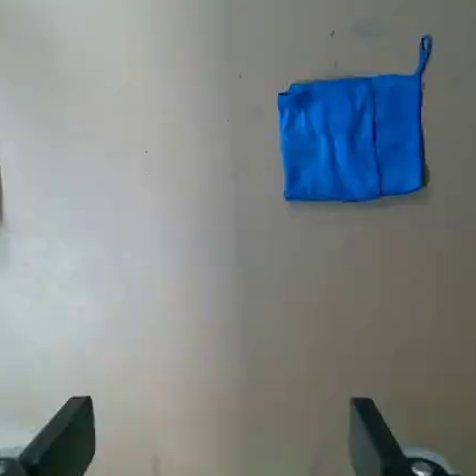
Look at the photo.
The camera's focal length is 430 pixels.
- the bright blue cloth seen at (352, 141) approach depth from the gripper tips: 396 millimeters
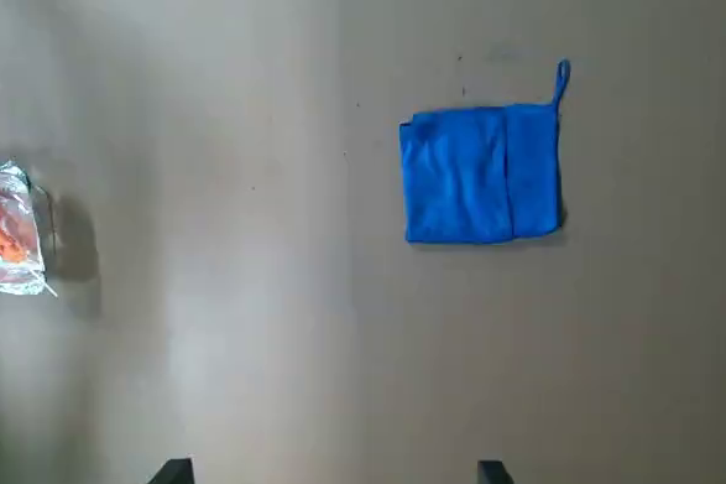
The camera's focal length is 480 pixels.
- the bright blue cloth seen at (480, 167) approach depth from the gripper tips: 395 millimeters
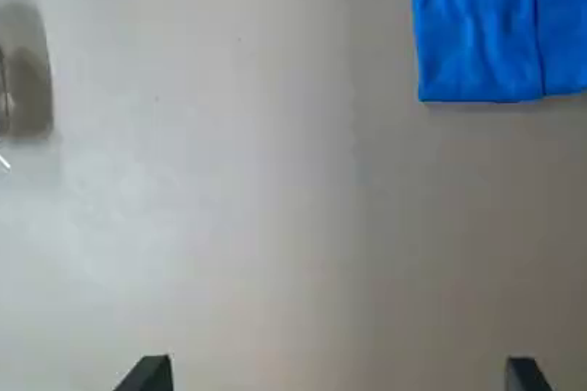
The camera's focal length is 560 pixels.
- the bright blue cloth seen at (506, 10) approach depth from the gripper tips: 395 millimeters
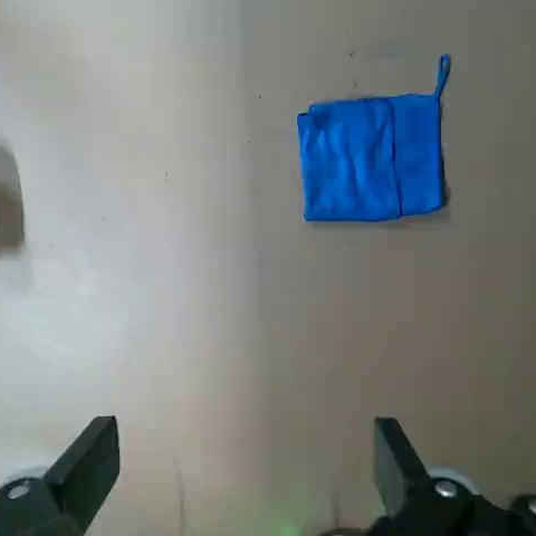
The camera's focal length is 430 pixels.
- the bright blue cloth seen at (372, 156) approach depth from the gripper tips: 396 millimeters
